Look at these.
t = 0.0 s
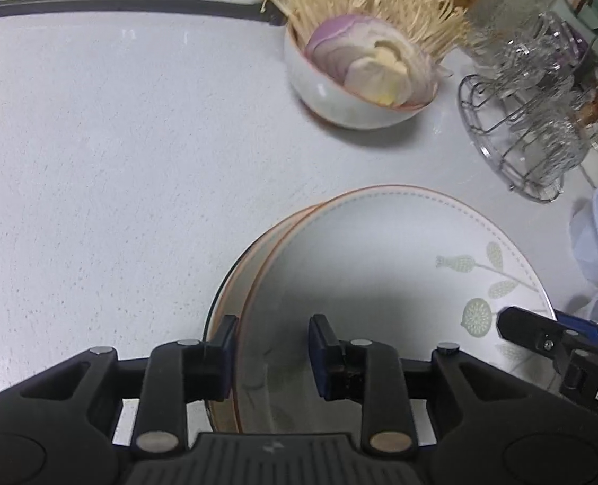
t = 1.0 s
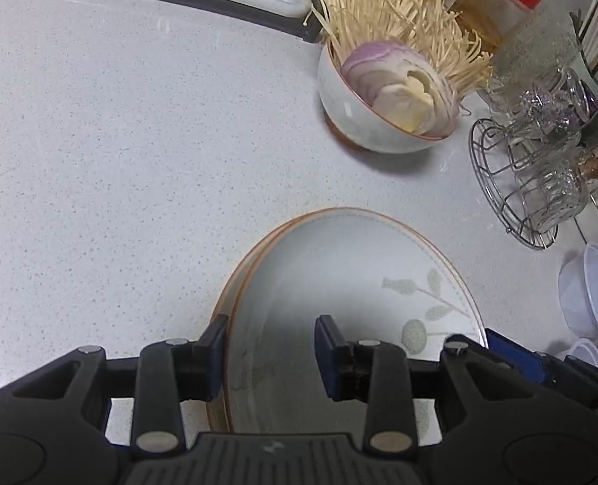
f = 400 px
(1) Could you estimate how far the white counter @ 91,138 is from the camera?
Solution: Approximately 22.3cm
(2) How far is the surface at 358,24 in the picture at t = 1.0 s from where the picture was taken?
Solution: Approximately 24.6cm
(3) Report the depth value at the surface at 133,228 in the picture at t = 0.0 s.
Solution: Approximately 21.9cm
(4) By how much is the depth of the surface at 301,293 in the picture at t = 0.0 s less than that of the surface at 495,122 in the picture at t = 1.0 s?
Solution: 25.5cm
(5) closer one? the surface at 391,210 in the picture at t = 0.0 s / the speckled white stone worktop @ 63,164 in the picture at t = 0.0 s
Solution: The surface at 391,210 in the picture at t = 0.0 s
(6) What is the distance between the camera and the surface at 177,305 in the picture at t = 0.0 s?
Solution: Approximately 21.2cm
